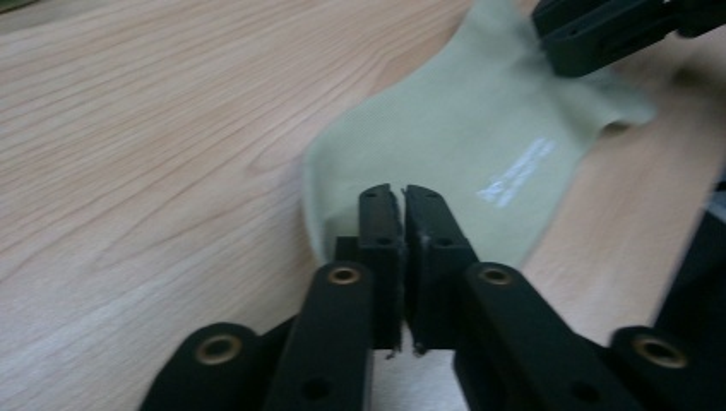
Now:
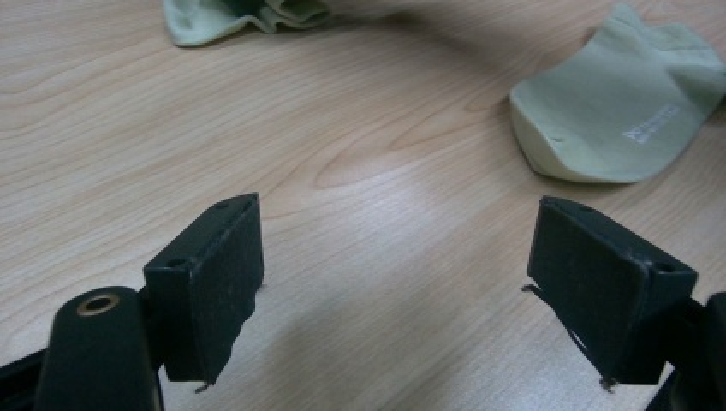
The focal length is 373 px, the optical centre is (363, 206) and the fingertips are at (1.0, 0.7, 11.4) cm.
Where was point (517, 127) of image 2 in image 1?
[309, 198]
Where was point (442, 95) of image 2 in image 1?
[220, 142]
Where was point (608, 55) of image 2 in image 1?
[470, 65]
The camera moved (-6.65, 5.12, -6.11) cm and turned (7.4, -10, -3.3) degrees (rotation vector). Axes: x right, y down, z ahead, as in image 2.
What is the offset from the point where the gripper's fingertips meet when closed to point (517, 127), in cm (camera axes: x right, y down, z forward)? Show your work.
Same point in image 1: (309, 198)
Lens distortion: small
With the camera's turn undone = (309, 198) rotated by (-7.4, 10, 3.3) degrees = (374, 245)
Shift in x = 374 - 517 = -143 px
Pixels from centre = 374 - 363 = 11 px
Depth = (focal length × move right - pixels from centre × move ahead) / shift = (373 × (-6.65) - 11 × (-6.11)) / (-143) = (-2480.45 - (-67.21)) / (-143) = -2413.24 / (-143) = 16.9 cm
Right of the camera = (x - centre x) × depth / focal length = (517 - 363) × 16.9 / 373 = 7.0 cm
Down from the camera = (y - centre y) × depth / focal length = (127 - 206) × 16.9 / 373 = -3.6 cm
From the fingertips = (right, down, depth) - fingertips = (7.0, -3.6, 16.9) - (1.0, 0.7, 11.4) = (6.0, -4.3, 5.5) cm
Between the fingers? no
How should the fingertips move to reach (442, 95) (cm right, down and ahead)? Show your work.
Same point in image 1: (220, 142)
Lens distortion: small
With the camera's turn undone = (220, 142) rotated by (-7.4, 10, 3.3) degrees = (294, 187)
Shift in x = 294 - 442 = -148 px
Pixels from centre = 294 - 363 = -69 px
Depth = (focal length × move right - pixels from centre × move ahead) / shift = (373 × (-6.65) - (-69) × (-6.11)) / (-148) = (-2480.45 - 421.59) / (-148) = -2902.04 / (-148) = 19.6 cm
Right of the camera = (x - centre x) × depth / focal length = (442 - 363) × 19.6 / 373 = 4.2 cm
Down from the camera = (y - centre y) × depth / focal length = (95 - 206) × 19.6 / 373 = -5.8 cm
From the fingertips = (right, down, depth) - fingertips = (4.2, -5.8, 19.6) - (1.0, 0.7, 11.4) = (3.2, -6.5, 8.2) cm
Between the fingers? no
